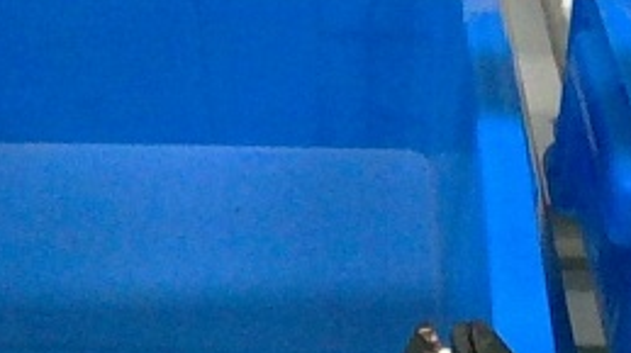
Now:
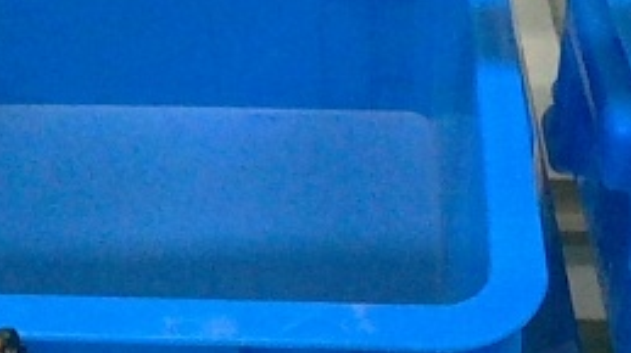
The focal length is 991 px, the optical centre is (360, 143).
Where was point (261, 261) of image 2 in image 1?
[256, 308]
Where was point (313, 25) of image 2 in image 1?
[308, 63]
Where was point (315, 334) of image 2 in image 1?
out of view
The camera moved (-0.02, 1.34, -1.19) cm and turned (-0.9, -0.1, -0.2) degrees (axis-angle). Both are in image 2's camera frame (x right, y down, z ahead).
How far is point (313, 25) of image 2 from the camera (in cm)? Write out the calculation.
Match in image 1: (308, 63)
Lens distortion: small
With the camera's turn undone = (308, 63) rotated by (0.9, 0.1, 0.2) degrees = (310, 47)
Parallax in y = 47 − 25 = 22 px
Pixels from centre = 47 − 143 = -96 px
Depth = (focal length × move down − pixels from centre × move ahead) ÷ parallax = (991 × 1.34 − (-96) × (-1.19)) ÷ 22 = (1327.94 − 114.24) ÷ 22 = 1213.7 ÷ 22 = 55.2 cm
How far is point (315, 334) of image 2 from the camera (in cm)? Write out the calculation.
Match in image 1: out of view, so can't triangulate
Estimated depth ≈ 24.3 cm
